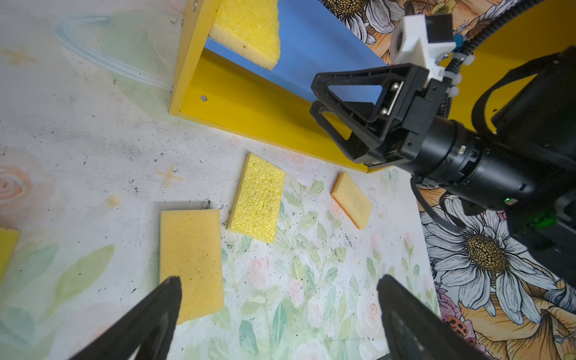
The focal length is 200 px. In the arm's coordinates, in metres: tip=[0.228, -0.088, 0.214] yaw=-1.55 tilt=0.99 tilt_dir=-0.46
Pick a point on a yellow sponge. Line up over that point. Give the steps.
Yellow sponge: pixel (253, 220)
Where the gripper would land: (187, 272)
Error right in the picture ≈ 0.085 m
Error up in the picture ≈ 0.062 m
Picture right, in the arm's axes = (cos(yaw), sin(yaw)) = (cos(-1.55), sin(-1.55)) = (0.021, -1.000)
Picture up, in the arm's axes = (-sin(yaw), cos(yaw)) = (1.000, 0.021)
Move = error right × picture right + error up × picture up = 0.085 × (0.021, -1.000) + 0.062 × (1.000, 0.021) = (0.064, -0.084) m
Target = tip + move = (0.228, -0.088) + (0.064, -0.084) = (0.292, -0.172) m
Length of the move = √(0.064² + (-0.084)²) = 0.106 m
Lined up already (within 0.02 m)? 0.106 ≥ 0.02, so no
